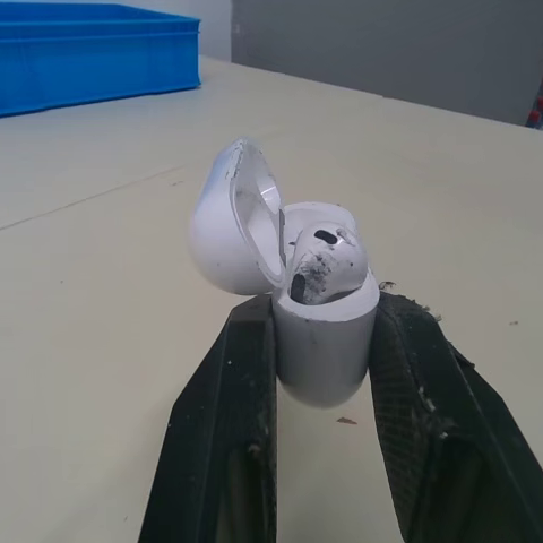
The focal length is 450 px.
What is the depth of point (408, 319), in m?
0.075
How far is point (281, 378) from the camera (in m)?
0.088
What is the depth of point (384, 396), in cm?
7.7
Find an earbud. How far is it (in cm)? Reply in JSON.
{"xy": [328, 268], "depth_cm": 7.6}
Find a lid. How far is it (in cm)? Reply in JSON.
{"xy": [238, 220], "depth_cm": 7.6}
